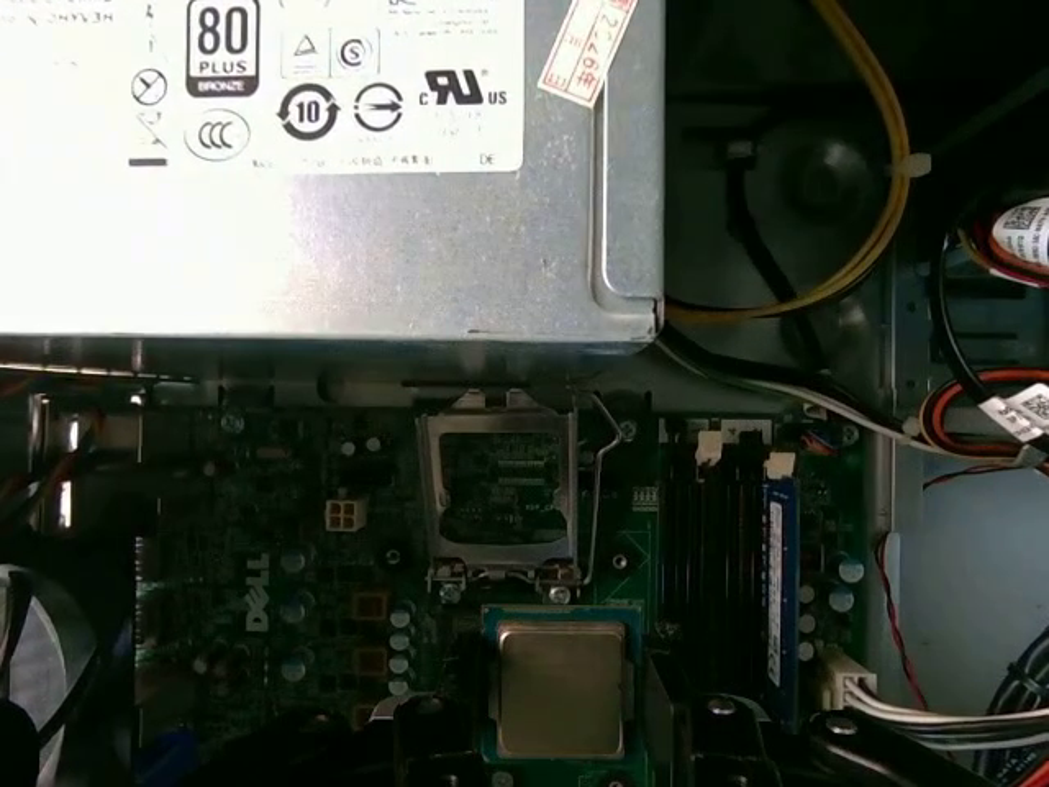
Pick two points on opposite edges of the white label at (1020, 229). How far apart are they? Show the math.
Actual size ~ 1.3 cm
Endpoints: (1020, 205), (1020, 258)
Apparent size = 258 - 205 = 53 px
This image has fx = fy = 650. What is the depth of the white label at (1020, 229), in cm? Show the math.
Distance from the camera = focal length * actual size / apparent size = 650 * 1.3 / 53 = 15.9 cm
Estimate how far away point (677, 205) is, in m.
0.23
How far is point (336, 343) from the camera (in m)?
0.08
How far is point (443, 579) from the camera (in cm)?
21.1
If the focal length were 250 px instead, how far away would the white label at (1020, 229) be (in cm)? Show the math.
Distance from the camera = focal length * actual size / apparent size = 250 * 1.3 / 53 = 6.1 cm
